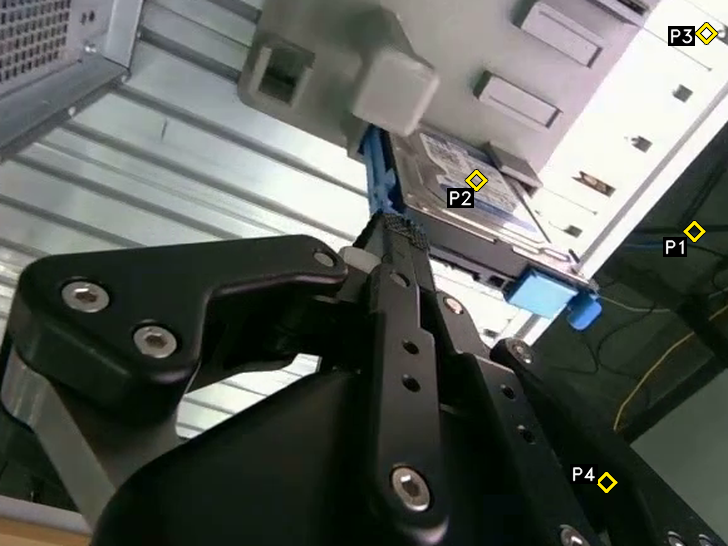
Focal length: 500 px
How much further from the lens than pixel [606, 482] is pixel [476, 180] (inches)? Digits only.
7.5
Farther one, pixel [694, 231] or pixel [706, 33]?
pixel [694, 231]
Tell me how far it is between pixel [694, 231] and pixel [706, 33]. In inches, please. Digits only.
42.1
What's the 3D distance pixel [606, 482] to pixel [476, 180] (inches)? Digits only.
8.4
